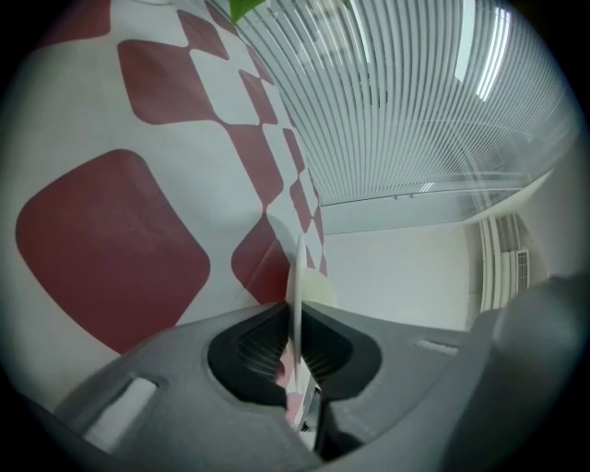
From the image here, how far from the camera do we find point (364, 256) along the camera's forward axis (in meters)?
1.91

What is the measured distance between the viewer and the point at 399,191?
2.321ft

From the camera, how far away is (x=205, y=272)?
0.07 meters

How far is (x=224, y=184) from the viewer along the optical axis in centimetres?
9.4

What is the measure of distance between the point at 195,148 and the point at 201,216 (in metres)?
0.05

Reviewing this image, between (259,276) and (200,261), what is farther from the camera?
(259,276)

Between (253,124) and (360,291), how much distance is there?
2.32 meters

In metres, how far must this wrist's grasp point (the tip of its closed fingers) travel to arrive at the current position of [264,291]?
0.04

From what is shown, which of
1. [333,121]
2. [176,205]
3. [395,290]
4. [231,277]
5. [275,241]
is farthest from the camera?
[395,290]

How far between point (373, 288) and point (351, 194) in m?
1.71

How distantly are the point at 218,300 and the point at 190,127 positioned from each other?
4.59 inches

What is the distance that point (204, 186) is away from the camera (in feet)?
0.26

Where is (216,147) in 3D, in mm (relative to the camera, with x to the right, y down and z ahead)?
(-59, -67, 87)

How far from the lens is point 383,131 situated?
1.113ft

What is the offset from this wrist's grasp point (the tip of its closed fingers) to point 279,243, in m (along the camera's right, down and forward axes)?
(-0.024, -0.044, 0.047)

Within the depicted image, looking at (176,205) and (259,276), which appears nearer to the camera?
(176,205)

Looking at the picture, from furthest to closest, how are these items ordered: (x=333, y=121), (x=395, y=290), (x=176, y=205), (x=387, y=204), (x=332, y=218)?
(x=395, y=290)
(x=332, y=218)
(x=387, y=204)
(x=333, y=121)
(x=176, y=205)

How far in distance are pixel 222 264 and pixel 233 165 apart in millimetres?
79

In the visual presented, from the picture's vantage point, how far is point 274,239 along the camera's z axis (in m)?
0.15

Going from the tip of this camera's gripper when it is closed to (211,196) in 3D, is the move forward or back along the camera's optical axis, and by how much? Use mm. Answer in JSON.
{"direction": "back", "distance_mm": 26}

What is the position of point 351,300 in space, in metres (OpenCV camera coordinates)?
(0.913, 1.023, 1.988)

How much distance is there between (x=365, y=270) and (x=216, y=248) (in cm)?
220.1

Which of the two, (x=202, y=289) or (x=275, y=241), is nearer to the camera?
(x=202, y=289)

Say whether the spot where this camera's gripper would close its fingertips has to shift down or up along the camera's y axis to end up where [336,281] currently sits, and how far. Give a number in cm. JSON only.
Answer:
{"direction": "down", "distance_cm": 68.4}

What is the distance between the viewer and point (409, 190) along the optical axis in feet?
2.25

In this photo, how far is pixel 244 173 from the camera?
115 mm

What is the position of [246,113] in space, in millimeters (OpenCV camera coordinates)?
(-51, -133, 119)
